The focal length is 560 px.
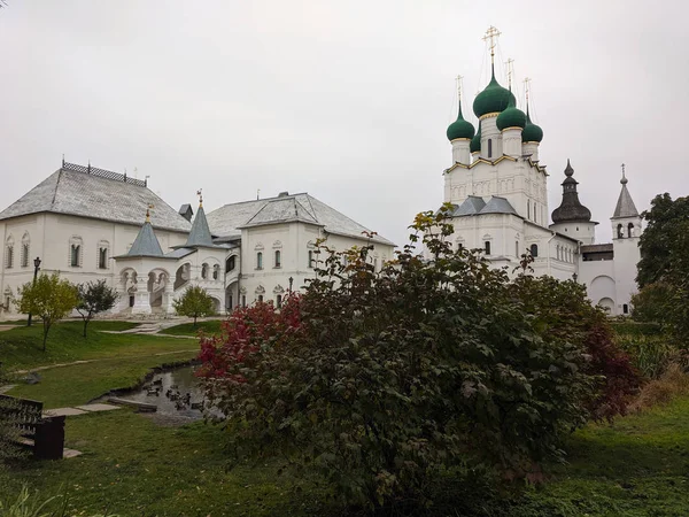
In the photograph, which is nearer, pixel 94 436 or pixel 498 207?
pixel 94 436

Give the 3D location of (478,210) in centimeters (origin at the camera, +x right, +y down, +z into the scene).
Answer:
(1294, -461, 5397)

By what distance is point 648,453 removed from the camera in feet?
26.8

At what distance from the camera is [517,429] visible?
5.08 metres

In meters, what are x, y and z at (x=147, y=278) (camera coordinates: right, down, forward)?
(-14.91, 1.52, 42.25)

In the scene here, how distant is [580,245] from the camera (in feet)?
205

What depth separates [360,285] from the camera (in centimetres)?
577

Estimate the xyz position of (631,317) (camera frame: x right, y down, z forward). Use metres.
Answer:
(19.06, 3.93, 37.12)

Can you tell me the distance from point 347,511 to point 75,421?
6855mm

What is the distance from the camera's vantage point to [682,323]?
855 centimetres

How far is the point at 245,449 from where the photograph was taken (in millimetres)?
5238

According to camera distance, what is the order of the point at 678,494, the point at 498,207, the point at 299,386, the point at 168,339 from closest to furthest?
the point at 299,386 < the point at 678,494 < the point at 168,339 < the point at 498,207

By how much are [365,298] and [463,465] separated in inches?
73.7

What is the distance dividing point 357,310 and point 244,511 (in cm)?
240

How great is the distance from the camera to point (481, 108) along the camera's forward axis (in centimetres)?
5994

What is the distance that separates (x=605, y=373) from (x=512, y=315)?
4.30 meters

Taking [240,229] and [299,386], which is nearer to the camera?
[299,386]

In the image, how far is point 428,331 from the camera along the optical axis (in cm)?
501

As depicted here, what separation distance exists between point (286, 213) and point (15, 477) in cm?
4236

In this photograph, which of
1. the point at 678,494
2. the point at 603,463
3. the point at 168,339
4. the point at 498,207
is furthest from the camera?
the point at 498,207

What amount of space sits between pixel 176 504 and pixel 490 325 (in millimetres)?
3807

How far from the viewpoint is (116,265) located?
4422 cm
